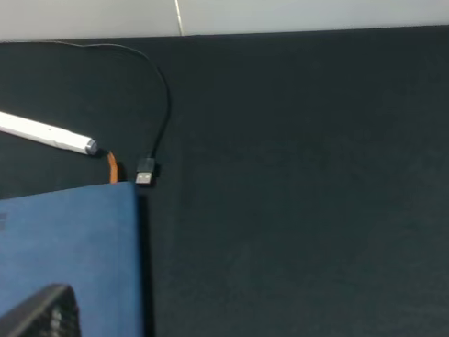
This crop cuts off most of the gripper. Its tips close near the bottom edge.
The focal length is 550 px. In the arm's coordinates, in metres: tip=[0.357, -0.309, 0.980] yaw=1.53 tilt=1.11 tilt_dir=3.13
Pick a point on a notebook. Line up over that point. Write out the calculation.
Notebook: pixel (52, 260)
Going straight down, the gripper lands: below the picture
Offset right in the picture ≈ -0.169 m
Offset up in the picture ≈ 0.160 m
Picture right, in the arm's axes = (cos(yaw), sin(yaw)) = (cos(1.53), sin(1.53)) = (0.041, 0.999)
Picture up, in the arm's axes = (-sin(yaw), cos(yaw)) = (-0.999, 0.041)
Move = offset right × picture right + offset up × picture up = -0.169 × (0.041, 0.999) + 0.160 × (-0.999, 0.041) = (-0.167, -0.162) m
New position = tip + move = (0.357, -0.309) + (-0.167, -0.162) = (0.190, -0.471) m
Length of the move = √((-0.167)² + (-0.162)²) = 0.233 m
Already lined up (within 0.02 m)? 0.233 ≥ 0.02, so no
